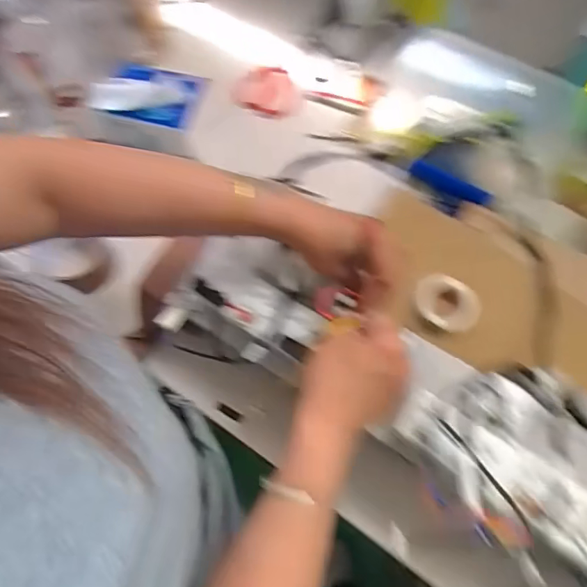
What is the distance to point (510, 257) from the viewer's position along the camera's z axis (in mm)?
579

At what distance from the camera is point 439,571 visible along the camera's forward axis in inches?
18.49

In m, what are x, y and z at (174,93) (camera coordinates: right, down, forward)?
(-0.151, -0.254, 0.606)

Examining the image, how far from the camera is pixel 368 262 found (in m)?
0.42

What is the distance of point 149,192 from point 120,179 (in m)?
0.02

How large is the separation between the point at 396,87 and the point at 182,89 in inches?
11.15

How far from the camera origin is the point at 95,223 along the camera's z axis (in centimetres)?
39.4

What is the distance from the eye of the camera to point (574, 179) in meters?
0.63

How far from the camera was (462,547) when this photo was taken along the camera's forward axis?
0.47 m

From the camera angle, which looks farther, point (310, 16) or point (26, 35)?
point (310, 16)

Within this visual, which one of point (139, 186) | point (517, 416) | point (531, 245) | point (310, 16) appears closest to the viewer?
point (139, 186)

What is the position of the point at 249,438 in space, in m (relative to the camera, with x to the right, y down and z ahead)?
(-0.050, 0.165, 0.541)

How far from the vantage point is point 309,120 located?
67.4 cm

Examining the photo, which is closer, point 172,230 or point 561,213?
point 172,230

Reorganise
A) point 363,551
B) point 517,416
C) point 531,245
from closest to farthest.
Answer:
1. point 517,416
2. point 531,245
3. point 363,551

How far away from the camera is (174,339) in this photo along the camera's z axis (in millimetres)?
540

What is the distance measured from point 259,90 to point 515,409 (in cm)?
56.9

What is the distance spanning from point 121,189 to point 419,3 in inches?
24.05

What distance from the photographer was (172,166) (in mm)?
384

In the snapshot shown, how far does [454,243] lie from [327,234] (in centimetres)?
22.5

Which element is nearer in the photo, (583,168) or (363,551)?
(583,168)

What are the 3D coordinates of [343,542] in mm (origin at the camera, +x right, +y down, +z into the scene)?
(128, 644, 1230)

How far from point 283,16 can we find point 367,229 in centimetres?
56.7
